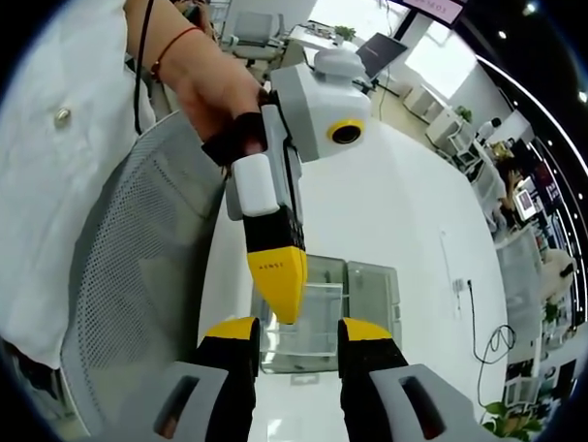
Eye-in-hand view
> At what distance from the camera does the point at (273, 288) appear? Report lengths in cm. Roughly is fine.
~11 cm
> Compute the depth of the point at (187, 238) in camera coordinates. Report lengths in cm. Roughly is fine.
~28 cm
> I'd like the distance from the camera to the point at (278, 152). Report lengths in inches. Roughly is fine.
~5 in
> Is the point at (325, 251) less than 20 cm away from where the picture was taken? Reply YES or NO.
NO
